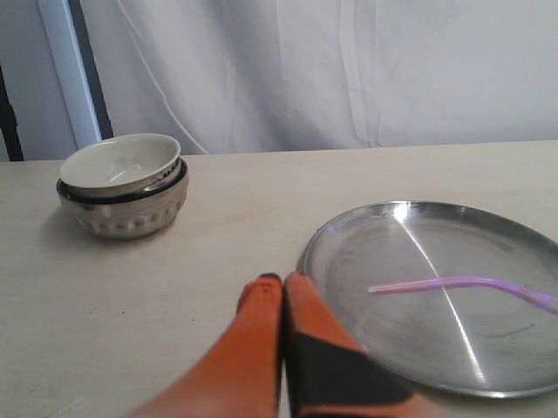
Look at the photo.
farther object (the plate at <392, 340> | the spot at <139, 30>):
The spot at <139, 30>
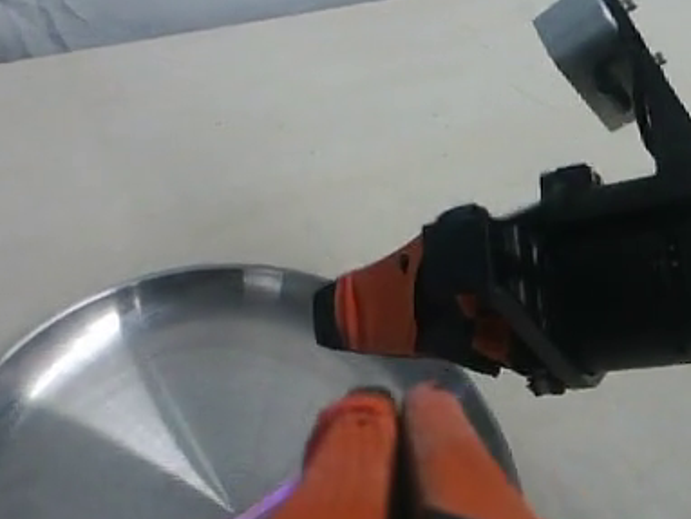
farther object (the spot at <31, 205> | the plate at <11, 371>):
The spot at <31, 205>
